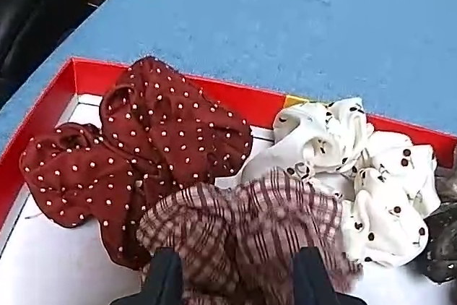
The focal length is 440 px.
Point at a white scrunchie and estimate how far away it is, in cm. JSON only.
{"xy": [380, 175], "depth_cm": 18.4}
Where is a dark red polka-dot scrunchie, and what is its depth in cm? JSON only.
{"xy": [164, 140], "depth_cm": 18.2}
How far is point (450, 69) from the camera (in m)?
0.343
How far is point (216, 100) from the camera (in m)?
0.225
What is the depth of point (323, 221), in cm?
13.2
